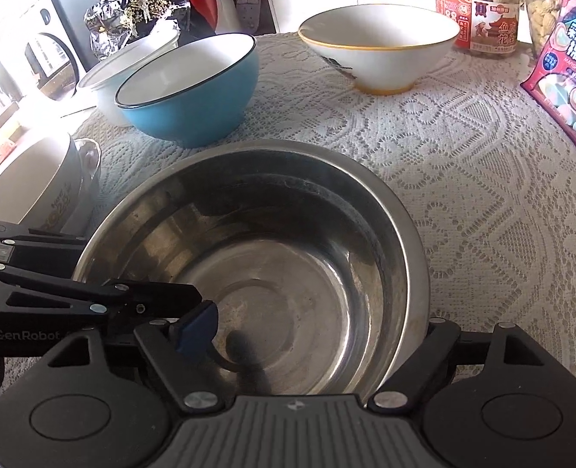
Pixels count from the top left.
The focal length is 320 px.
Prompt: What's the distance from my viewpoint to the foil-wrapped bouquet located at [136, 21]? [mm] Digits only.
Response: 360

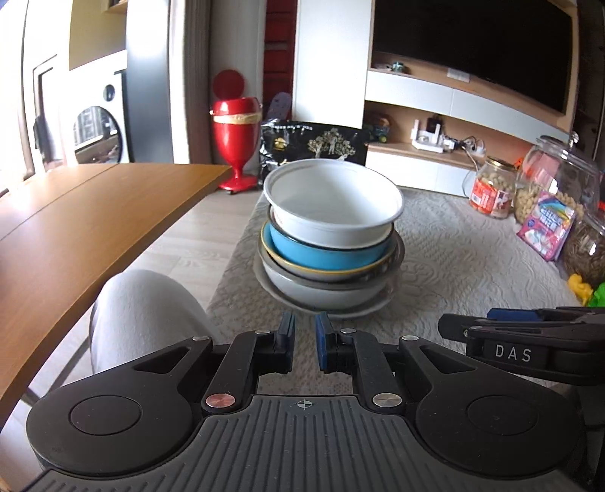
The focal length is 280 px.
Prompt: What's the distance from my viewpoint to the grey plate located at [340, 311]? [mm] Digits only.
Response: 300

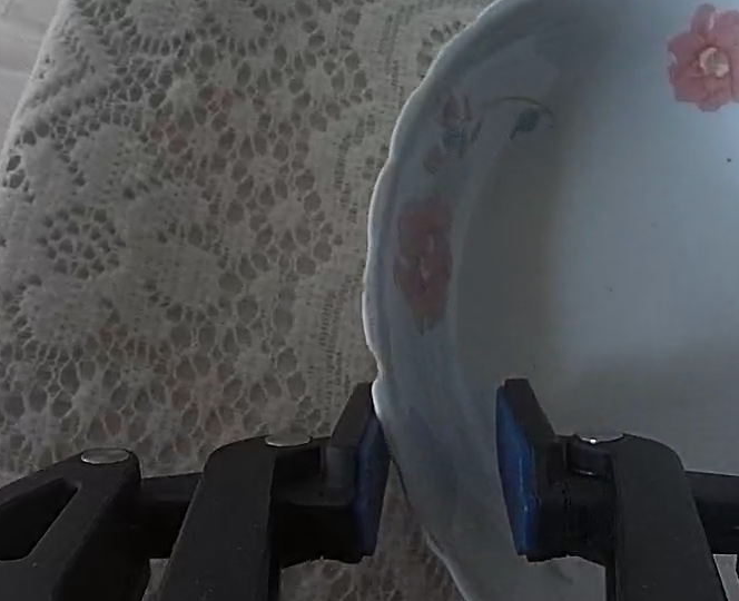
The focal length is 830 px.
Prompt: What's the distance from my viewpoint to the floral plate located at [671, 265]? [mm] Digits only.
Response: 216

